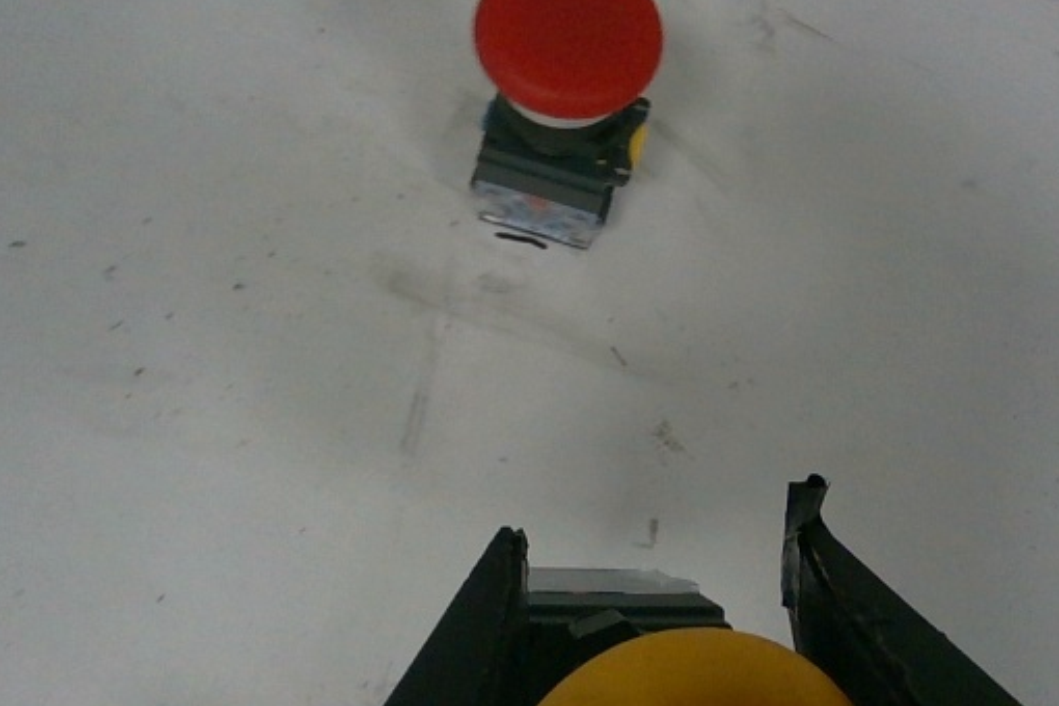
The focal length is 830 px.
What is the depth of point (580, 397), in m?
0.22
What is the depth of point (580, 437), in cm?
21.9
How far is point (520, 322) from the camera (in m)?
0.23
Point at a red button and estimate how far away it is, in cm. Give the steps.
Position in the image: (569, 40)
Edge pixels: (474, 34), (661, 34)
Apparent size = 661 − 474 = 187 px
Actual size ≈ 3.8 cm
Distance = focal length × actual size / apparent size = 830 × 3.8 / 187 = 16.9 cm
